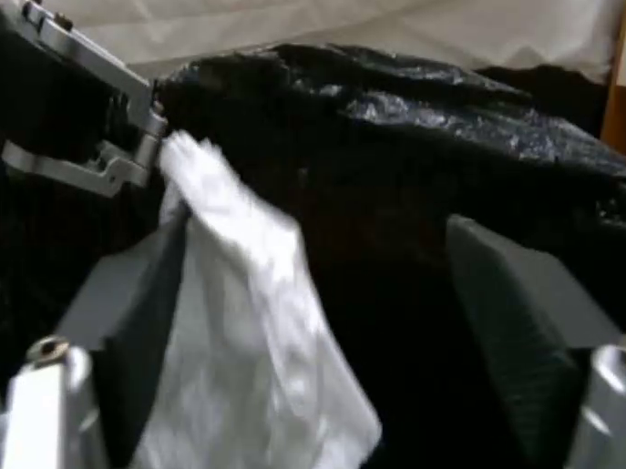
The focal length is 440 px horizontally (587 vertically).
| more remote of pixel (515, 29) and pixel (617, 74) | pixel (617, 74) |
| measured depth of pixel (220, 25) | 641 millimetres |
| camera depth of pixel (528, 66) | 952 millimetres |
